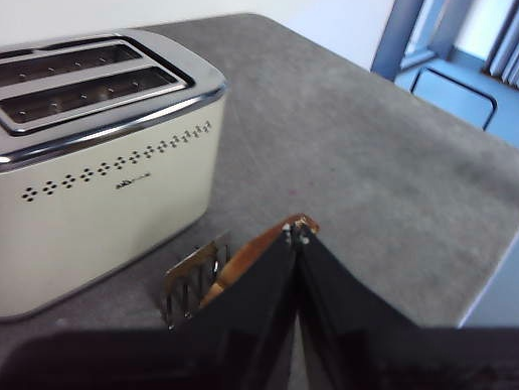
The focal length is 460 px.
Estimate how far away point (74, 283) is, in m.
0.39
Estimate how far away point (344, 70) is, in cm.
97.6
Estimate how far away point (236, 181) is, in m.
0.60
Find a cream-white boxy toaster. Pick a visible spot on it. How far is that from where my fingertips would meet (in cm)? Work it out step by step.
Where the fingertips would meet: at (295, 241), depth ≈ 13.3 cm
Cream-white boxy toaster: at (95, 128), depth ≈ 33.1 cm
Forward = object depth - fingertip depth = 33.1 - 13.3 = 19.8 cm
Right of the fingertips ≈ -14.5 cm
Down from the fingertips ≈ -4.1 cm
Total distance = sqrt(forward^2 + right^2 + down^2) = sqrt(19.8^2 + (-14.5)^2 + (-4.1)^2) = 24.9 cm
